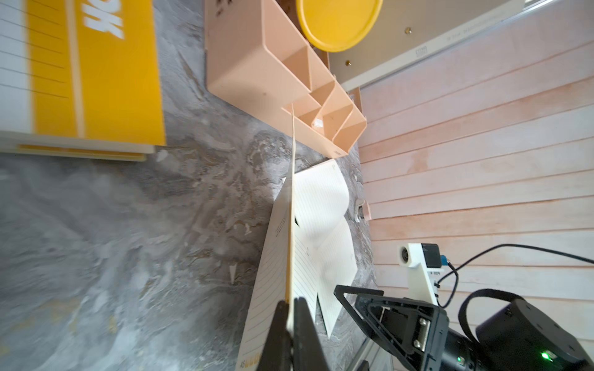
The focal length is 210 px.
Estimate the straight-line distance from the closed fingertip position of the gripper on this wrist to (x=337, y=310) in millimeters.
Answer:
359

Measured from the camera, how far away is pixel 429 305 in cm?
22.1

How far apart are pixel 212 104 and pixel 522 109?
0.727 metres

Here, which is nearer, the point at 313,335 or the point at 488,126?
the point at 313,335

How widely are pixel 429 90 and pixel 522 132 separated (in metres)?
0.245

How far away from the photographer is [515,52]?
531mm

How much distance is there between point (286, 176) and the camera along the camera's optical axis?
1.102 ft

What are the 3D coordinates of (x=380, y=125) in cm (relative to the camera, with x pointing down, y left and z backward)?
(-20.6, -30.2, -71.2)

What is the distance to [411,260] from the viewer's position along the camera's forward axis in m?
0.284

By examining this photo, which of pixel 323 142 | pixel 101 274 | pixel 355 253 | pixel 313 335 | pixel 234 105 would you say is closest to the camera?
pixel 313 335

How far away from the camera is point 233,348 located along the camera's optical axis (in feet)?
0.702

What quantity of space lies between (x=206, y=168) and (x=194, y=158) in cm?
1.5

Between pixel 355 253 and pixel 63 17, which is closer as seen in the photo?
pixel 63 17

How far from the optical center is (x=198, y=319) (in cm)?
19.1

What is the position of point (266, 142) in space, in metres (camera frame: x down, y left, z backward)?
(-0.066, 0.038, -0.311)

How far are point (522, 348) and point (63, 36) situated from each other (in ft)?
1.458

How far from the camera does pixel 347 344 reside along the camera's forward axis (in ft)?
1.358

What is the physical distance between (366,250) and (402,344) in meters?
0.399

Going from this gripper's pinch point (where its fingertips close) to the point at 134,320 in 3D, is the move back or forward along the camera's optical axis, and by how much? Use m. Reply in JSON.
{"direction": "forward", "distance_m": 0.058}

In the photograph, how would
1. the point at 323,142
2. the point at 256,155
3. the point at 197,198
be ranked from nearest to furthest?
the point at 197,198
the point at 256,155
the point at 323,142

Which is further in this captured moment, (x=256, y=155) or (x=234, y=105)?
(x=256, y=155)

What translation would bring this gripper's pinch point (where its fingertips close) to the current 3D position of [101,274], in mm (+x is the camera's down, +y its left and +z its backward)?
(4, 132, -48)

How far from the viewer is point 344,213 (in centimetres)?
46.9

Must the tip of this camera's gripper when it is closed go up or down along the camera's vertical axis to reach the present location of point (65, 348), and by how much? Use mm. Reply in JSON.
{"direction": "down", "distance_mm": 39}

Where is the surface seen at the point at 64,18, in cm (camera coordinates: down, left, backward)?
(-9.3, 13.0, -11.9)

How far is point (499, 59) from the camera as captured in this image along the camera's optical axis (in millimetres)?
547

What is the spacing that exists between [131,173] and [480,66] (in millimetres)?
819
